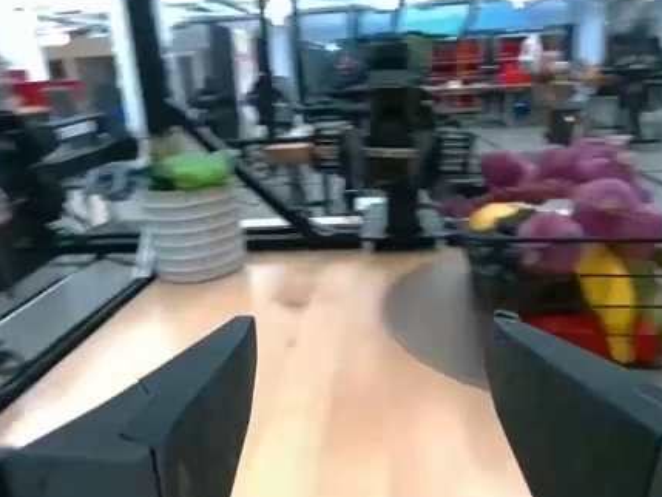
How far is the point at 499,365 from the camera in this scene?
9.9cm

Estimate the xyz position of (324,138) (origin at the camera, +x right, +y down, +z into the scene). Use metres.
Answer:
(-0.007, -0.129, 0.587)

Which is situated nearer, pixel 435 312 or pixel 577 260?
pixel 577 260

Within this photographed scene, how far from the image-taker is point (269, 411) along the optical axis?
0.403 meters

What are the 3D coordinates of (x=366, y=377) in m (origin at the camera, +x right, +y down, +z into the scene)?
(0.032, 0.115, 0.441)

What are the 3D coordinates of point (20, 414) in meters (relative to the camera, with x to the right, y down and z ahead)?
(-0.263, 0.141, 0.418)

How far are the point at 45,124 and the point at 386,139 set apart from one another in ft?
1.562

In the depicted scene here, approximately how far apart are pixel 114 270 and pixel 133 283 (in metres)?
0.061

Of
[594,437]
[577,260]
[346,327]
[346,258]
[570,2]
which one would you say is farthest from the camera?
[570,2]

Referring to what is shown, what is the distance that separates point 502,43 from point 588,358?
5143mm

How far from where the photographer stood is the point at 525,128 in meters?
4.781

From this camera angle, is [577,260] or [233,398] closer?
[233,398]

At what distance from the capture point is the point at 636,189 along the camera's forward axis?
417mm

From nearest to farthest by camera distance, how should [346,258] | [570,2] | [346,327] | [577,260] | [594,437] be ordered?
[594,437] < [577,260] < [346,327] < [346,258] < [570,2]

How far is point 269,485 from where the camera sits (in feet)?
1.067

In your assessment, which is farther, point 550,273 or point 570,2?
point 570,2

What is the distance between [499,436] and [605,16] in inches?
211.34

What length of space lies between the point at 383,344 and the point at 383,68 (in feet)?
1.101

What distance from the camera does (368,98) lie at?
591mm

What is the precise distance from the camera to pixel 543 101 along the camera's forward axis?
4.736m

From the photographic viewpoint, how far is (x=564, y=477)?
0.078m

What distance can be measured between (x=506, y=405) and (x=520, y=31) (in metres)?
5.214

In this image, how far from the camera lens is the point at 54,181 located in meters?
0.703
